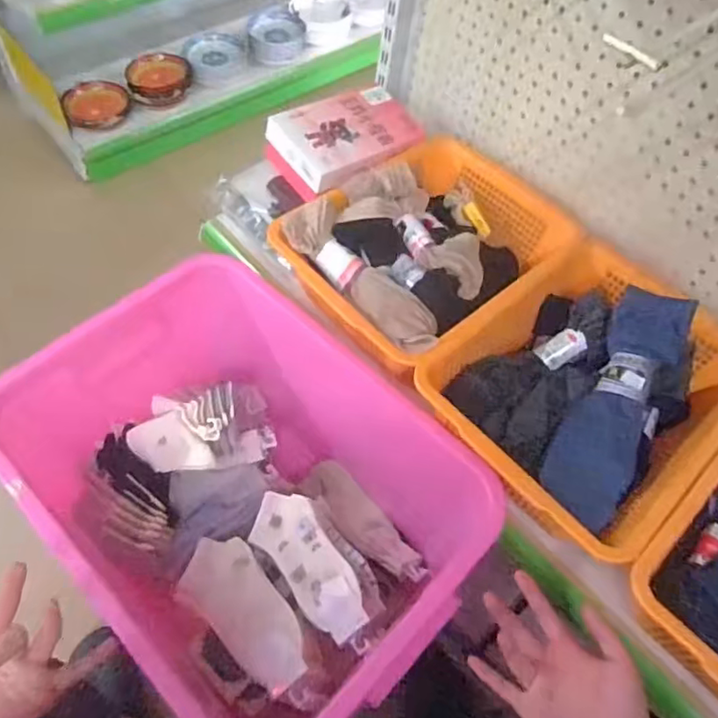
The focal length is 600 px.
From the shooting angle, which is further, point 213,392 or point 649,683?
point 213,392

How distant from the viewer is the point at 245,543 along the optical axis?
32.38 inches

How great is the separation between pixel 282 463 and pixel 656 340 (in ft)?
1.967

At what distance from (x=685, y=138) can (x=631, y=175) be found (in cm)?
8.7

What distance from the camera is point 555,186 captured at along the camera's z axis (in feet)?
3.045

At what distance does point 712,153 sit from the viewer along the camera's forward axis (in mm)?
741

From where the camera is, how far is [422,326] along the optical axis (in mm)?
737

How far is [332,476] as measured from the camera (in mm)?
961

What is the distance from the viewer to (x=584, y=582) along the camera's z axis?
2.325 feet

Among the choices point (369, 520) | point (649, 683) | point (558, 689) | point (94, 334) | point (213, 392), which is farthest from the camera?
point (369, 520)

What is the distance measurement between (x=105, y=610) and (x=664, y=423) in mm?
702

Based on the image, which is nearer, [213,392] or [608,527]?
[608,527]

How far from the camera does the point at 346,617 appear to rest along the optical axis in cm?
75.5

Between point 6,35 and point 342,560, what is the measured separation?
1713 millimetres

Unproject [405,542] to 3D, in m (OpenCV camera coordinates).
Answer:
(0.069, 0.281, 0.938)

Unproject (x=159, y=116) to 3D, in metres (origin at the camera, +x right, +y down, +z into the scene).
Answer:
(-0.570, -0.690, 1.671)

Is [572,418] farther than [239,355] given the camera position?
No

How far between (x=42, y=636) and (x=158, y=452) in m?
0.309

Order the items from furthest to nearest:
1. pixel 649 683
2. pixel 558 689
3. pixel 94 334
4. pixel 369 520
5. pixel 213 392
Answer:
1. pixel 369 520
2. pixel 213 392
3. pixel 94 334
4. pixel 649 683
5. pixel 558 689

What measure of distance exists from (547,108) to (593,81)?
7.8 centimetres

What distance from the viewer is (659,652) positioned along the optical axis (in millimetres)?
673

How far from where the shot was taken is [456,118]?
996 mm

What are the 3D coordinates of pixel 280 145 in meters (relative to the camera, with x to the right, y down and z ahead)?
(-0.114, -0.308, 0.857)
